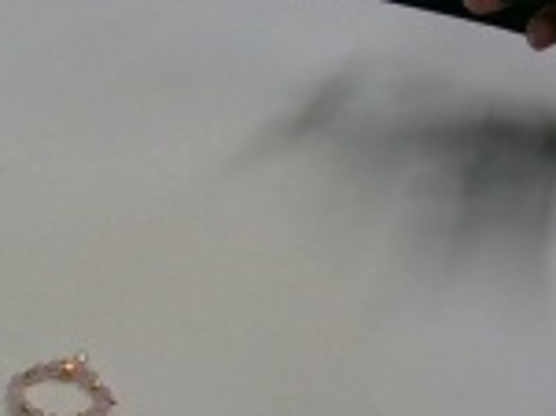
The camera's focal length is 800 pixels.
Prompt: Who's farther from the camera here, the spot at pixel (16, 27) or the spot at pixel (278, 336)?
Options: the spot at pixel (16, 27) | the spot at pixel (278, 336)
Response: the spot at pixel (16, 27)

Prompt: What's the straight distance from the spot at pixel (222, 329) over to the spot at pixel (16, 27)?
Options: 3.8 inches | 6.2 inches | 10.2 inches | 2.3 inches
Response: 10.2 inches

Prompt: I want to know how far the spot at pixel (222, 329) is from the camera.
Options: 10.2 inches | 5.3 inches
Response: 10.2 inches

